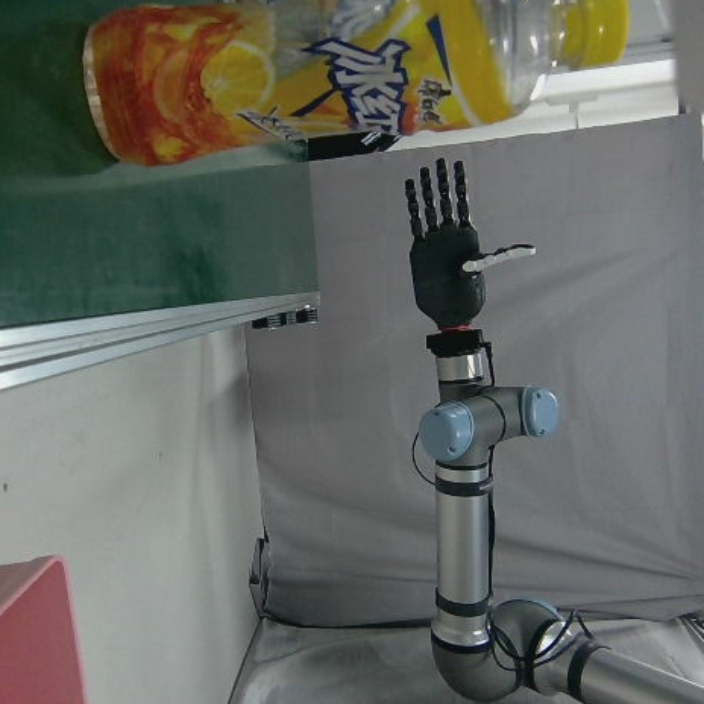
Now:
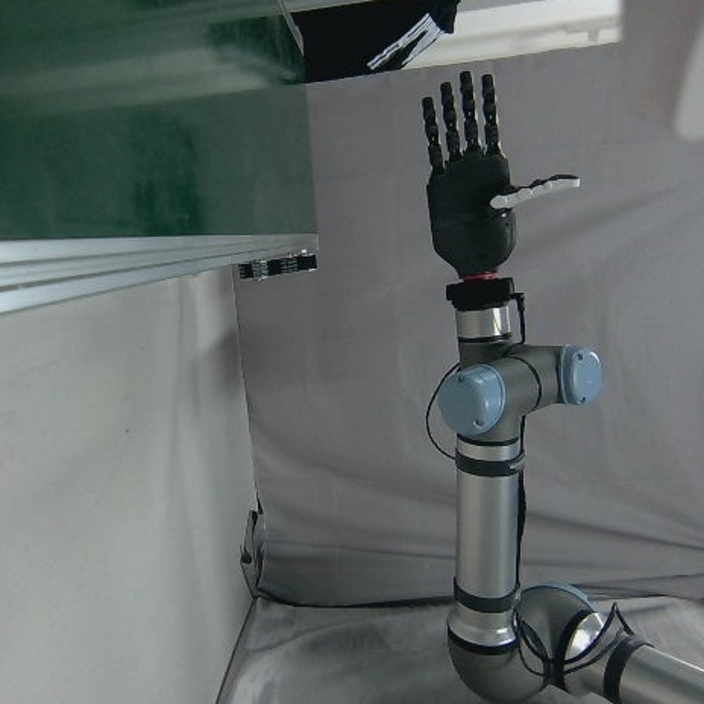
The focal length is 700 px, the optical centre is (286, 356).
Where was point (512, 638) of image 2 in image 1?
[486, 639]
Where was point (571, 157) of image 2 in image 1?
[539, 225]
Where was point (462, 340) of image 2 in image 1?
[441, 382]
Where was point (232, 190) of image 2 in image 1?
[255, 265]
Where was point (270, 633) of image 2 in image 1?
[275, 648]
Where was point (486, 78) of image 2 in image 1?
[457, 164]
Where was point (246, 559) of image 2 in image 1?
[254, 580]
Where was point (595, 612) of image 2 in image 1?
[561, 620]
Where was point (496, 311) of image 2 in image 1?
[470, 358]
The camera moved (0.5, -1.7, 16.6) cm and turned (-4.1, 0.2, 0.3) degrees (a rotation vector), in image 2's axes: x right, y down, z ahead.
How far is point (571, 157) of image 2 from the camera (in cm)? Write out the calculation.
Match in image 1: (539, 225)
Lens distortion: small
Corrected for the turn = (539, 225) rotated by (4.1, -0.2, -0.3) degrees = (539, 171)
Shift in x = 539 - 571 = -32 px
Pixels from centre = 539 - 286 = 253 px
Depth = (focal length × move right - pixels from centre × move ahead) / shift = (700 × 0.5 - 253 × 16.6) / (-32) = (350 - 4199.8) / (-32) = -3849.8 / (-32) = 120.3 cm
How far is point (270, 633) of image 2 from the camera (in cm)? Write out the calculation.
Match in image 1: (275, 648)
Lens distortion: small
Corrected for the turn = (275, 648) rotated by (4.1, -0.2, -0.3) degrees = (274, 591)
Shift in y = 591 - 633 = -42 px
Pixels from centre = 591 - 356 = 235 px
Depth = (focal length × move down - pixels from centre × move ahead) / shift = (700 × (-1.7) - 235 × 16.6) / (-42) = (-1190 - 3901) / (-42) = -5091 / (-42) = 121.2 cm
